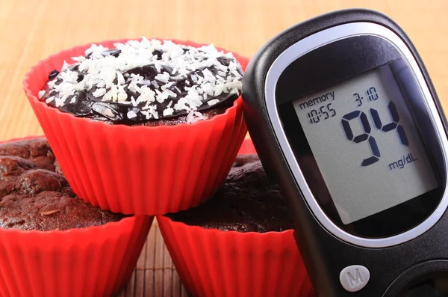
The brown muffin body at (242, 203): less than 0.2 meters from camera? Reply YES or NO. NO.
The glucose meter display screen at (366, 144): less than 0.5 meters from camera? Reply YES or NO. YES.
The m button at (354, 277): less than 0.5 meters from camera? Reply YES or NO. YES.
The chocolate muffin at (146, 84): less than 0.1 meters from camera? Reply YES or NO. NO.
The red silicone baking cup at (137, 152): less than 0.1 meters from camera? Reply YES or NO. NO.
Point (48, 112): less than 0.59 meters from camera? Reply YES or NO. YES.
